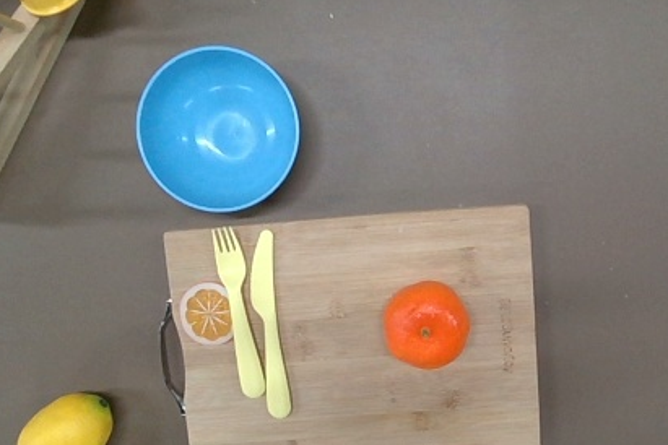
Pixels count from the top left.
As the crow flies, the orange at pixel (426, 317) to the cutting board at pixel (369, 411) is 12.8cm.
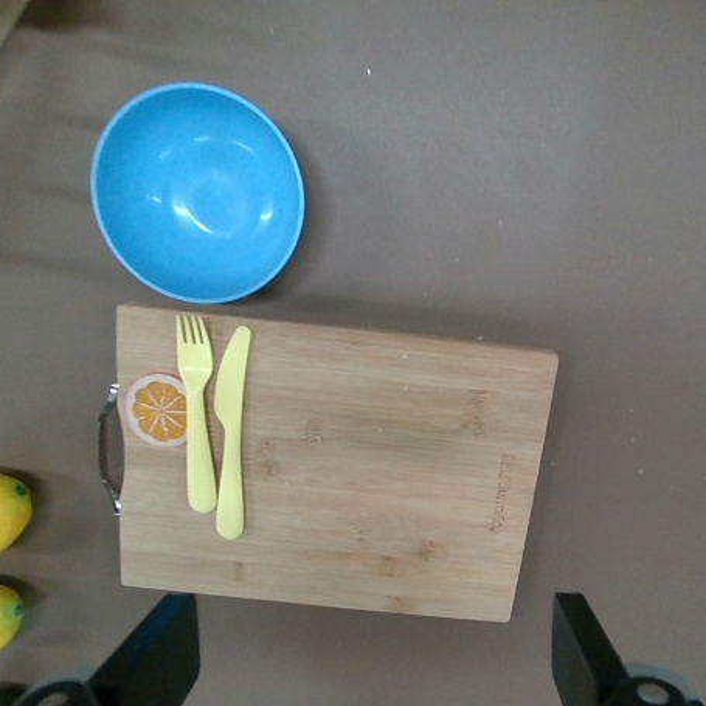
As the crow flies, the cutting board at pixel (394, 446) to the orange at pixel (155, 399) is 18.3cm.
